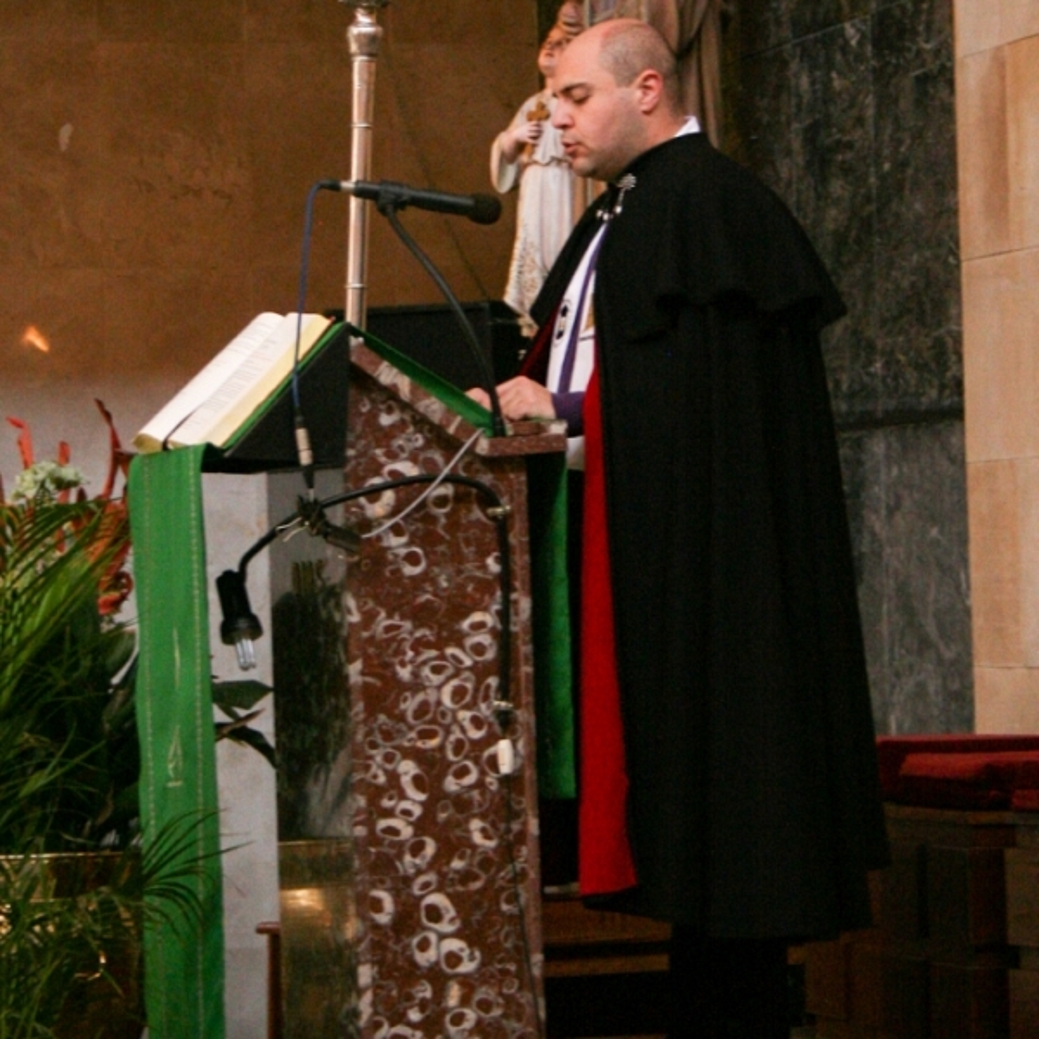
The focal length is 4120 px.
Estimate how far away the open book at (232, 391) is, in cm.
591.8
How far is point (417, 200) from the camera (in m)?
5.859
